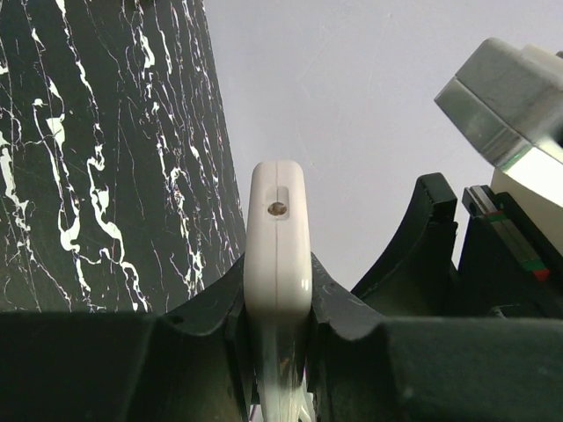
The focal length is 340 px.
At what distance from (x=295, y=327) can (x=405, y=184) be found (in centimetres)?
66.1

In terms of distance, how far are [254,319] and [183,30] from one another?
524mm

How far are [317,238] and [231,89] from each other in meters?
0.353

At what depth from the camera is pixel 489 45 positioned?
97mm

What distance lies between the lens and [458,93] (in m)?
0.101

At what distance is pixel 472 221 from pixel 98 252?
10.00 inches

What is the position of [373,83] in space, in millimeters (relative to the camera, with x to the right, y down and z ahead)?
(175, -252, 660)

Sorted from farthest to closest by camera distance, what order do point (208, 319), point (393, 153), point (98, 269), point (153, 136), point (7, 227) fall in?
point (393, 153) → point (153, 136) → point (98, 269) → point (7, 227) → point (208, 319)

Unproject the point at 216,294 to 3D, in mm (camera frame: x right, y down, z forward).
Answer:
(-18, 22, 94)

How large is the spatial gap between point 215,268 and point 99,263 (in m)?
0.241

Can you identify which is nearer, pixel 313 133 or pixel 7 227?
pixel 7 227

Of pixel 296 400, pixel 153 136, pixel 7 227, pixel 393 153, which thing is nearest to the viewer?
pixel 296 400

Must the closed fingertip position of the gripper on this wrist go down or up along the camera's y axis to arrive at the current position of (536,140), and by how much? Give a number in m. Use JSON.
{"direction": "up", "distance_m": 0.036}

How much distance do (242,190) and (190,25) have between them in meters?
0.302

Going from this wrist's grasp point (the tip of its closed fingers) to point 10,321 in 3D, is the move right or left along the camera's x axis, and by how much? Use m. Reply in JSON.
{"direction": "left", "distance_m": 0.025}

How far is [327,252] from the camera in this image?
0.743m

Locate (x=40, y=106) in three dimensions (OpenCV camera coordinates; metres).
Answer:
(-0.162, -0.072, 0.226)

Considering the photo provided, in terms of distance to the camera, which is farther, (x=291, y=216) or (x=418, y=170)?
(x=418, y=170)

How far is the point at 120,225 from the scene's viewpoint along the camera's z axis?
0.294 metres

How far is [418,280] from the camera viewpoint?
167mm

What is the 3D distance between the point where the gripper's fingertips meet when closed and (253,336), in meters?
0.062

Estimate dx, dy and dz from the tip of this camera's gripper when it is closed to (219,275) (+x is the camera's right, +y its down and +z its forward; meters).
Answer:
(-0.092, 0.072, 0.361)

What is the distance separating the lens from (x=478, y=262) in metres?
0.140

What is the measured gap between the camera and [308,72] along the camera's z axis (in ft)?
2.199

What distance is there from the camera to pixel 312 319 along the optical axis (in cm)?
8.2

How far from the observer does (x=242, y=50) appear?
676 millimetres

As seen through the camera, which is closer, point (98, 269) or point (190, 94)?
point (98, 269)
